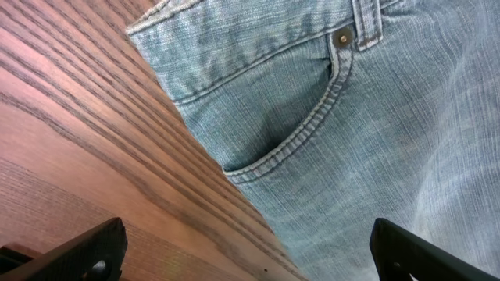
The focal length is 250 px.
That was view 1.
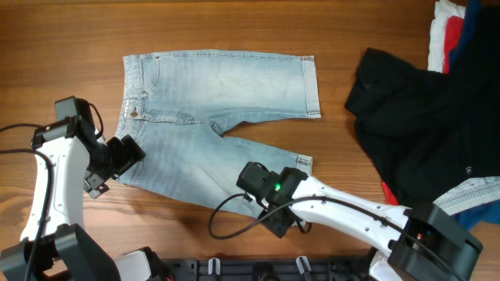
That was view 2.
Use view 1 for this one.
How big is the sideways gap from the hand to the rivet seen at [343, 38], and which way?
right 51 mm
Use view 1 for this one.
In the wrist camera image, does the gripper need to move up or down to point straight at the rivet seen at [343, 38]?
up
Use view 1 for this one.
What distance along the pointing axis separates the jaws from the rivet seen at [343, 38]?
76 mm
